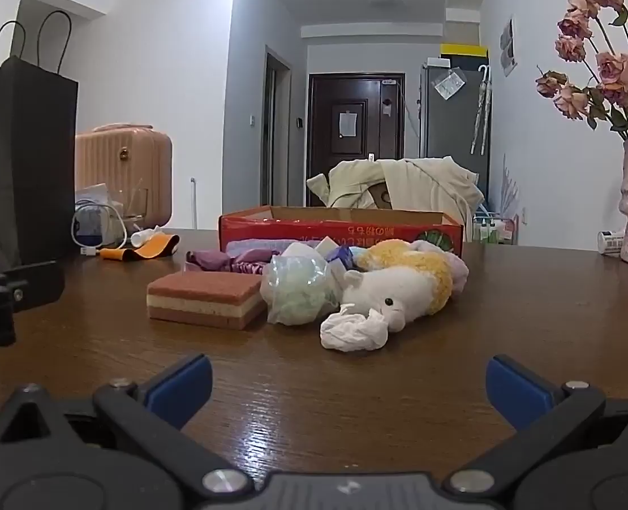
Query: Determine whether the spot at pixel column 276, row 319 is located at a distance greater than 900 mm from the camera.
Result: No
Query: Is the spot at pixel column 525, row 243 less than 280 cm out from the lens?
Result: Yes
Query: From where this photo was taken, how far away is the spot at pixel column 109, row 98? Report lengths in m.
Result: About 3.200 m.
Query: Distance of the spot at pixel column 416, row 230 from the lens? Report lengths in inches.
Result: I'd estimate 20.5 in.
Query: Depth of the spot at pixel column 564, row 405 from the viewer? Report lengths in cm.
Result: I'd say 7.3 cm.
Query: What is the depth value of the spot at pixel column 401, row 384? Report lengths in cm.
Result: The depth is 25.7 cm.
